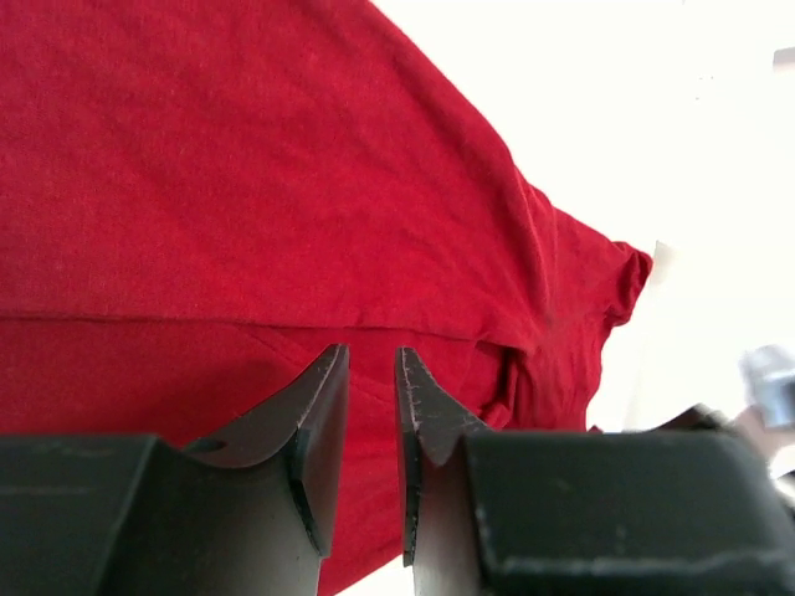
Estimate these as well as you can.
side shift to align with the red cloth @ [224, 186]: 4.7 cm left
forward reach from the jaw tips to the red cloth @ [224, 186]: 4.4 cm
